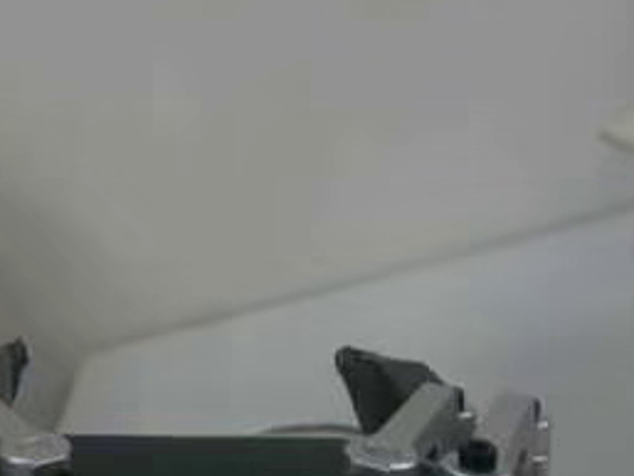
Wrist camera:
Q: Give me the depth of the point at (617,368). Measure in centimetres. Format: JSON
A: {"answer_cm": 54.3}
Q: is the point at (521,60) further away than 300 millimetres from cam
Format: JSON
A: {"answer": true}
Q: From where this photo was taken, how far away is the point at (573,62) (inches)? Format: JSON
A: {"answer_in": 26.9}
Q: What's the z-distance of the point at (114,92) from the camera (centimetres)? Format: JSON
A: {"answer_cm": 66.9}
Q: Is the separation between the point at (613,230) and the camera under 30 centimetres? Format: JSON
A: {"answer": false}
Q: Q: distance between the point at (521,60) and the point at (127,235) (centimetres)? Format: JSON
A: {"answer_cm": 36.1}
